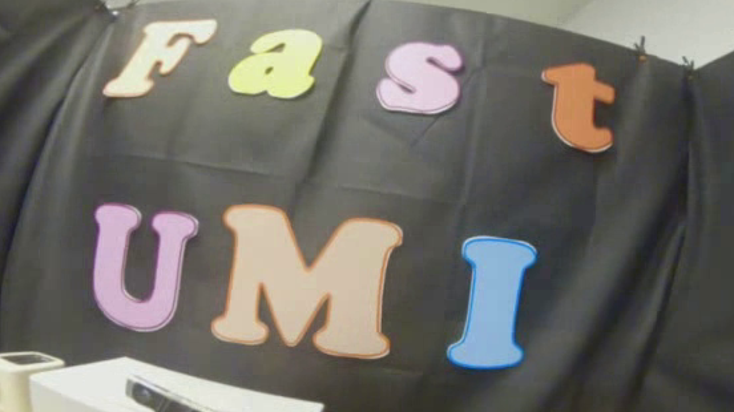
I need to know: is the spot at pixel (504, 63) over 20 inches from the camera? Yes
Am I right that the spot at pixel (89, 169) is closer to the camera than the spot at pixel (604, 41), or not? Yes
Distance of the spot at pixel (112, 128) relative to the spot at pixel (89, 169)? 5.2 inches
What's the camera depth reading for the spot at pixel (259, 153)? 37.3 inches
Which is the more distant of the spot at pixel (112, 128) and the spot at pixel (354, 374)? The spot at pixel (112, 128)
